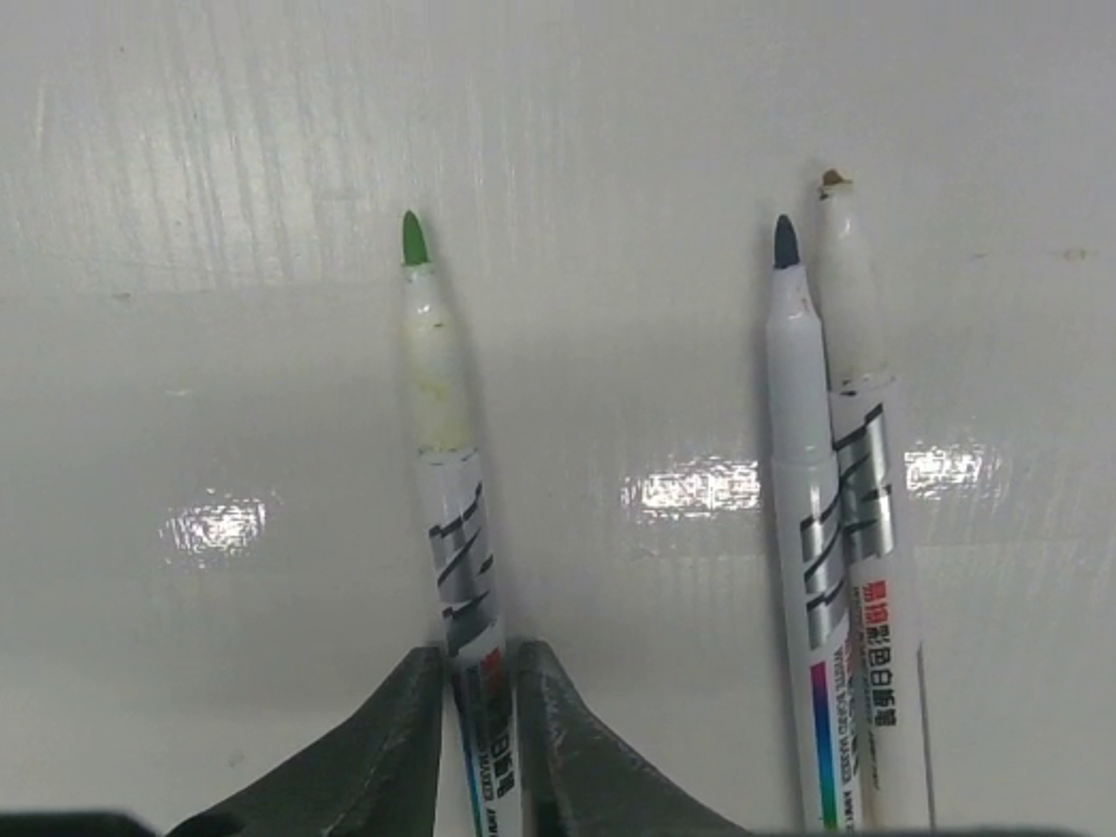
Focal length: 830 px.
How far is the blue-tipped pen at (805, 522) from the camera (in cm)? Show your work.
True size ~ 1.0 cm
Edges: (776, 525), (842, 520)
Size in the image = sqrt((842 - 776)**2 + (525 - 520)**2) = 66 px
Distance from the camera = focal length * true size / size in the image = 830 * 1.0 / 66 = 12.6 cm
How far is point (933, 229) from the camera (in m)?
0.120
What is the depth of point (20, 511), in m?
0.138
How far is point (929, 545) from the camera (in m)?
0.140
